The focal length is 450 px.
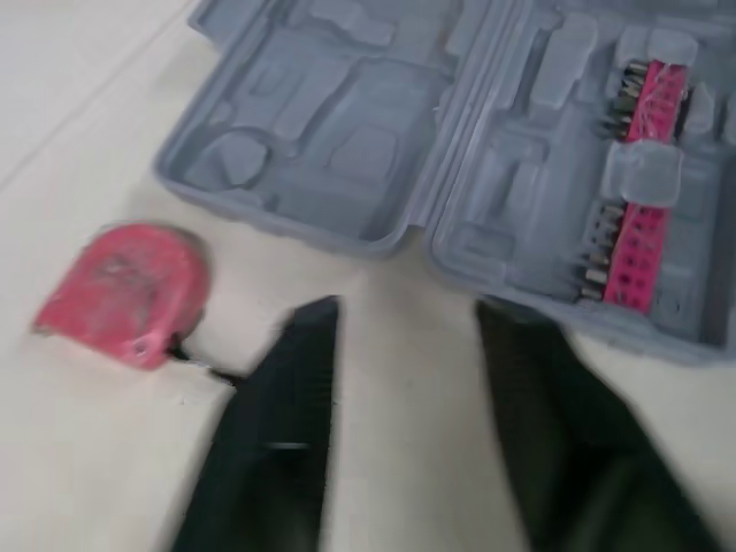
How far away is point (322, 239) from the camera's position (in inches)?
7.72

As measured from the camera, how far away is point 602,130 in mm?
207

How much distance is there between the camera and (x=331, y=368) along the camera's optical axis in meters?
0.08

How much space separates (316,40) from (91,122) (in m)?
0.13

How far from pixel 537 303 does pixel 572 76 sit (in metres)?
0.12

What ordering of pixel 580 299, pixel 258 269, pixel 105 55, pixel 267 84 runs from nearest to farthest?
1. pixel 580 299
2. pixel 258 269
3. pixel 267 84
4. pixel 105 55

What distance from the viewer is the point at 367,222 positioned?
20.0 cm

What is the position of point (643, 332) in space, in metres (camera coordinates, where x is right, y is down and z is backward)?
(0.096, 0.021, -0.158)

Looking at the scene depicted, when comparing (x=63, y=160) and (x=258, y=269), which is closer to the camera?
(x=258, y=269)

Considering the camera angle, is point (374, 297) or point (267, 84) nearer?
point (374, 297)

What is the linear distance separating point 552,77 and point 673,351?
0.14m

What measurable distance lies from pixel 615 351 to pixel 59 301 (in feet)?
0.74

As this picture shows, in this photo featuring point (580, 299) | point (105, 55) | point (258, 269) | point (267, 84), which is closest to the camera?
point (580, 299)

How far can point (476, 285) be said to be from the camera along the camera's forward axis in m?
0.18

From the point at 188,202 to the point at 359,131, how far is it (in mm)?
91

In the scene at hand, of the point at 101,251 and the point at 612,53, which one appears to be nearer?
the point at 101,251

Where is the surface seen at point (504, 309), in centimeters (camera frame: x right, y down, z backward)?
(2.5, 0.6, -8.3)

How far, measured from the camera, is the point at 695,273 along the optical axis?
175 millimetres

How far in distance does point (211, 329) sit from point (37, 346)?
0.08 m

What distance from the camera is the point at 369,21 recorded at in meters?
0.25

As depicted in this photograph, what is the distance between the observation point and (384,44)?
0.24m

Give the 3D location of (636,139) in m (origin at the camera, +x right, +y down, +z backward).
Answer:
(0.116, -0.059, -0.196)

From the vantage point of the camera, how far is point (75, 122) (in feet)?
0.83
